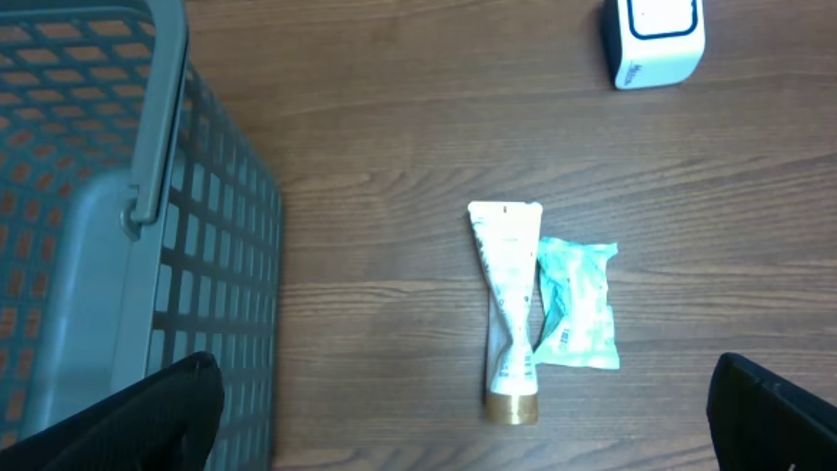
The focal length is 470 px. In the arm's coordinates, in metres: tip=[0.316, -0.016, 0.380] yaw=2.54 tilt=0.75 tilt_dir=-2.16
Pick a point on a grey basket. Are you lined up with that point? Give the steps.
Grey basket: at (142, 212)
Spot straight below the gripper: (462, 360)
Error right in the image ≈ -0.157 m
Error up in the image ≈ 0.071 m
Image right, in the arm's axes = (cos(yaw), sin(yaw)) = (cos(2.54), sin(2.54)) = (-0.824, 0.566)
Image up, in the arm's axes = (-sin(yaw), cos(yaw)) = (-0.566, -0.824)
Move = error right * image right + error up * image up = -0.157 * (-0.824, 0.566) + 0.071 * (-0.566, -0.824) = (0.089, -0.147) m
New position = tip + move = (0.316, -0.016) + (0.089, -0.147) = (0.405, -0.163) m
Distance to move = sqrt(0.089^2 + (-0.147)^2) = 0.172 m
Lined up (within 0.02 m)? 0.172 >= 0.02, so no
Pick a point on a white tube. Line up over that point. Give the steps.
White tube: at (504, 221)
Spot straight below the gripper: (462, 360)
Error right in the image ≈ 0.042 m
Error up in the image ≈ 0.135 m
Image right, in the arm's axes = (cos(yaw), sin(yaw)) = (cos(2.54), sin(2.54)) = (-0.824, 0.566)
Image up, in the arm's axes = (-sin(yaw), cos(yaw)) = (-0.566, -0.824)
Move = error right * image right + error up * image up = 0.042 * (-0.824, 0.566) + 0.135 * (-0.566, -0.824) = (-0.111, -0.087) m
New position = tip + move = (0.316, -0.016) + (-0.111, -0.087) = (0.205, -0.103) m
Distance to move = sqrt((-0.111)^2 + (-0.087)^2) = 0.141 m
Already lined up (within 0.02 m)? 0.141 >= 0.02, so no
